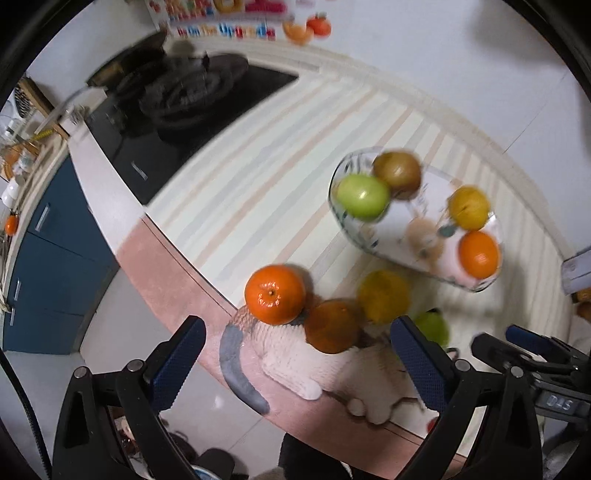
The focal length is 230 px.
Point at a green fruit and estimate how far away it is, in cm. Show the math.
Pixel: (364, 195)
Edges: (338, 184), (386, 208)
Size in pixels = √((386 - 338)² + (208 - 184)²) = 54 px
True size ≈ 5.9 cm
Depth = focal length · true size / size in pixels = 230 · 5.9 / 54 = 25.1 cm
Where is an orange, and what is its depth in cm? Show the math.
Pixel: (276, 290)
Edges: (254, 273), (296, 316)
Size in pixels = √((296 - 254)² + (316 - 273)²) = 60 px
True size ≈ 6.0 cm
Depth = focal length · true size / size in pixels = 230 · 6.0 / 60 = 23.0 cm
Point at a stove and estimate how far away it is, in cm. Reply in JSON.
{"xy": [175, 89], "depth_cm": 36.4}
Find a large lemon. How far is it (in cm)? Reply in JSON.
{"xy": [468, 205], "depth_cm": 22.3}
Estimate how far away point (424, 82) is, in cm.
28.6
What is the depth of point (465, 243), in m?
0.229
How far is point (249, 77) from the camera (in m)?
0.387
